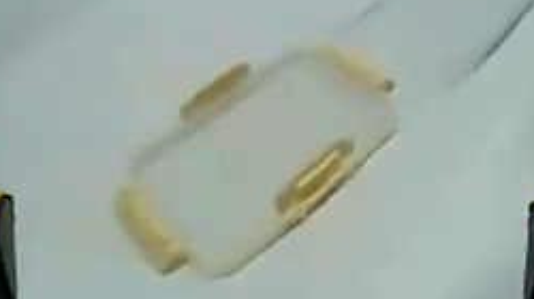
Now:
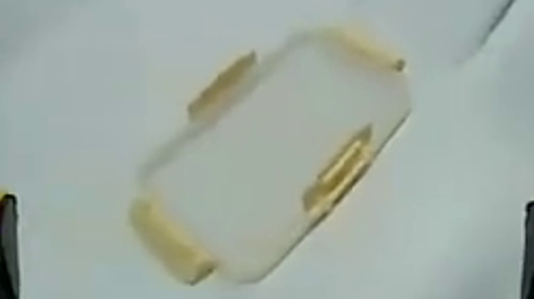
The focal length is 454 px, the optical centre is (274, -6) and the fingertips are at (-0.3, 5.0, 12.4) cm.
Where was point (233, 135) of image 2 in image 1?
[223, 138]
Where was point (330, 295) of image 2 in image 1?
[295, 296]
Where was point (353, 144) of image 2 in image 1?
[331, 154]
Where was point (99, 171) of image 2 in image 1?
[92, 163]
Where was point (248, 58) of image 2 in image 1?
[242, 68]
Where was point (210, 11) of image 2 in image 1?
[214, 22]
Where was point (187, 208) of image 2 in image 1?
[171, 203]
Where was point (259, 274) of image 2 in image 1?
[230, 270]
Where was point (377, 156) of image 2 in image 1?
[358, 169]
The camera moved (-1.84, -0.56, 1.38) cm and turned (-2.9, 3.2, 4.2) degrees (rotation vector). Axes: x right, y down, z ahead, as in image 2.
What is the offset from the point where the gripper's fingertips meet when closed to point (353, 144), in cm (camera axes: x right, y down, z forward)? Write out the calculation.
Same point in image 1: (331, 154)
Lens distortion: small
Corrected for the turn = (331, 154) rotated by (2.9, -3.2, -4.2) degrees = (315, 124)
Shift in x = 315 - 353 = -38 px
Pixels from centre = 315 - 274 = 41 px
Depth = (focal length * move right - pixels from centre * move ahead) / shift = (454 * (-1.84) - 41 * 1.38) / (-38) = (-835.36 - 56.58) / (-38) = -891.94 / (-38) = 23.5 cm
Right of the camera: about 4.3 cm
Down from the camera: about 8.1 cm
From the fingertips = (right, down, depth) - fingertips = (4.3, 8.1, 23.5) - (-0.3, 5.0, 12.4) = (4.6, 3.1, 11.1) cm
If I closed now, would that point be between the fingertips? no
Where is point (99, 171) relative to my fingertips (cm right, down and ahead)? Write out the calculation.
Same point in image 1: (92, 163)
Lens distortion: large, but it mostly cancels out here
Corrected for the turn = (92, 163) rotated by (2.9, -3.2, -4.2) degrees = (78, 155)
Shift in x = 78 - 99 = -21 px
Pixels from centre = 78 - 274 = -196 px
Depth = (focal length * move right - pixels from centre * move ahead) / shift = (454 * (-1.84) - (-196) * 1.38) / (-21) = (-835.36 - (-270.48)) / (-21) = -564.88 / (-21) = 26.9 cm
Right of the camera: about -11.6 cm
Down from the camera: about 11.8 cm
From the fingertips = (right, down, depth) - fingertips = (-11.6, 11.8, 26.9) - (-0.3, 5.0, 12.4) = (-11.3, 6.8, 14.5) cm
If I closed now, would that point be between the fingertips? no
